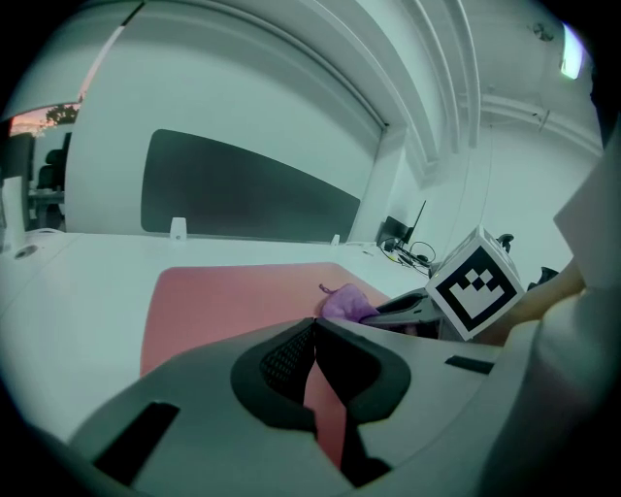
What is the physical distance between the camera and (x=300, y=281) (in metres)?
0.297

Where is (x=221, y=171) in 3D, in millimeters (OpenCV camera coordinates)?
(-217, -185, 299)

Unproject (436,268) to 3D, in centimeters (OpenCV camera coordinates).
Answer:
(15.2, 2.6, 14.7)

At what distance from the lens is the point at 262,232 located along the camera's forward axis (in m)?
0.444

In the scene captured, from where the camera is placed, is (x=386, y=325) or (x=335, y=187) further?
(x=335, y=187)

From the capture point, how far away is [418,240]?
168.0cm

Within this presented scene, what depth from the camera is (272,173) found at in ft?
1.253

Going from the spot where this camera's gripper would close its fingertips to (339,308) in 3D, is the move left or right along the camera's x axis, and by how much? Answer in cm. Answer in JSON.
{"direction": "right", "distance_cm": 3.4}

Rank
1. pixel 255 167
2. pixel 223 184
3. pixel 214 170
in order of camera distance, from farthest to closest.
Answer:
pixel 255 167 → pixel 223 184 → pixel 214 170

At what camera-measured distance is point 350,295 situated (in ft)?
0.746

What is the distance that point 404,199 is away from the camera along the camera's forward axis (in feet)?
4.225

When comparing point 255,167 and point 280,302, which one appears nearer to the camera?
point 280,302

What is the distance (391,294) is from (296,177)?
44.2 centimetres

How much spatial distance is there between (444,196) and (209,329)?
2.323m

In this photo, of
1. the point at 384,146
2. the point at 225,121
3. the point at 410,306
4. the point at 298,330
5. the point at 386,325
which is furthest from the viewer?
the point at 384,146

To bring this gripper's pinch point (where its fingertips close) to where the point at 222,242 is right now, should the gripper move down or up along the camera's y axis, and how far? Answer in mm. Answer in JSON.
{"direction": "up", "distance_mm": 68}

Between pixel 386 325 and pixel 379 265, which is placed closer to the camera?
pixel 386 325

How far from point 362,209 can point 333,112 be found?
0.734m

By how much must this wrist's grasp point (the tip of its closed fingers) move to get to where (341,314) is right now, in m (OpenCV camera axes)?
(0.036, 0.048, 0.097)

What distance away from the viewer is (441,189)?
4.705 ft

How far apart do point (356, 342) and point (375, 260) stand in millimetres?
631

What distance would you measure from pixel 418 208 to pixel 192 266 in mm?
2239

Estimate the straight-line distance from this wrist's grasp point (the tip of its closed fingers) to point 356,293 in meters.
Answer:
0.140

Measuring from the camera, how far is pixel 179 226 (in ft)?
0.919

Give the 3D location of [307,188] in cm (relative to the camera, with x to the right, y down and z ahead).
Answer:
(-1.6, -20.0, 47.7)

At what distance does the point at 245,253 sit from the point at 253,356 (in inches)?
12.77

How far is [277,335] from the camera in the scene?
0.258 feet
